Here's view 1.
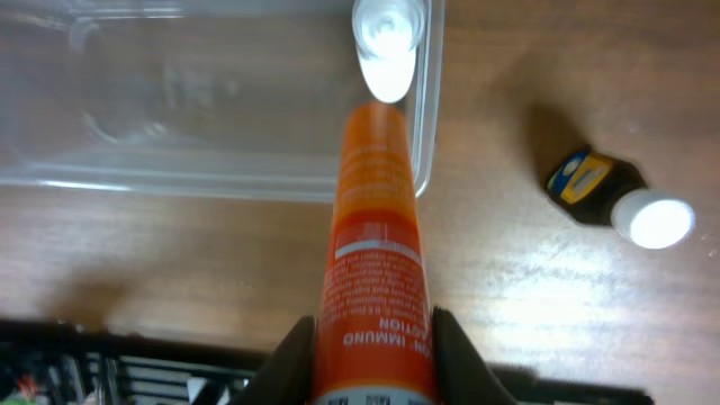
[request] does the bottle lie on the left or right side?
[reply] right
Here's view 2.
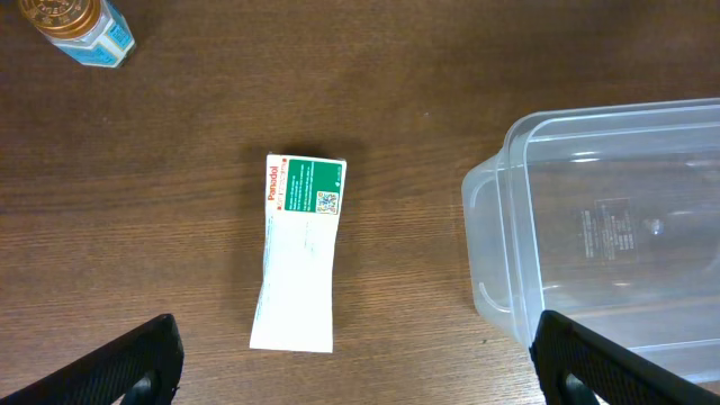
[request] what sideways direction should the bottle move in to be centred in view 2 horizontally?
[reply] right
